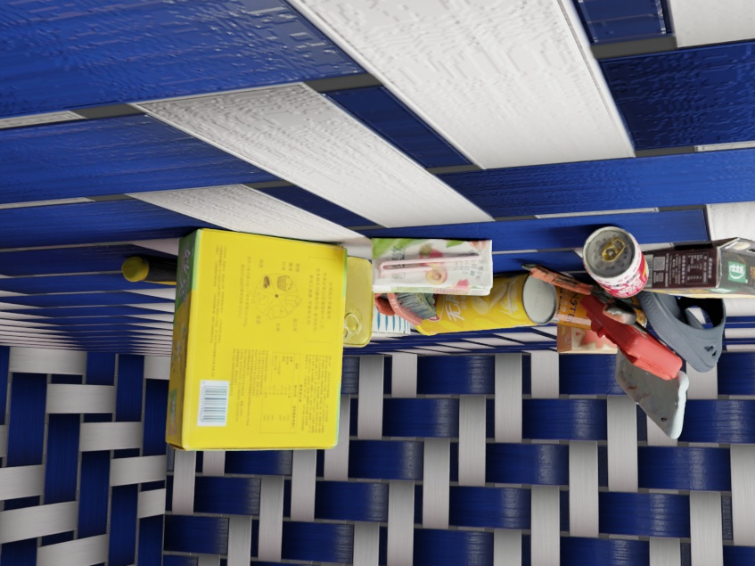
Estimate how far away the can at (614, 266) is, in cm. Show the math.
Opposite edges: (615, 226), (615, 297)
Real span ~ 7.0 cm
Span in pixels = 297 - 226 = 71 px
Focal length ~ 820 px
Depth = focal length * real span / span in pixels = 820 * 7.0 / 71 = 80.8 cm
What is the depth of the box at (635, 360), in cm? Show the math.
Opposite edges: (582, 302), (684, 409)
Real span ~ 18.0 cm
Span in pixels = sqrt((684 - 582)**2 + (409 - 302)**2) = 148 px
Depth = focal length * real span / span in pixels = 820 * 18.0 / 148 = 99.7 cm
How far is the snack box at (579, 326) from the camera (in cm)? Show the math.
Opposite edges: (562, 288), (562, 354)
Real span ~ 9.4 cm
Span in pixels = 354 - 288 = 66 px
Depth = focal length * real span / span in pixels = 820 * 9.4 / 66 = 116.8 cm
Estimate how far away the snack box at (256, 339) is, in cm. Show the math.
Opposite edges: (249, 233), (249, 451)
Real span ~ 21.8 cm
Span in pixels = 451 - 233 = 218 px
Depth = focal length * real span / span in pixels = 820 * 21.8 / 218 = 82.0 cm
